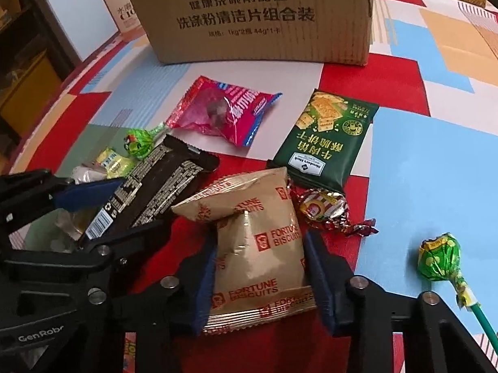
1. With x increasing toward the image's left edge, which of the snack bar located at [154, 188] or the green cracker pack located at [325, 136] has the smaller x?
The green cracker pack
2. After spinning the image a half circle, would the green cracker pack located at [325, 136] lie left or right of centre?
Left
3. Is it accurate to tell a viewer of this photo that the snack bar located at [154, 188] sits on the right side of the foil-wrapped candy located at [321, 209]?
No
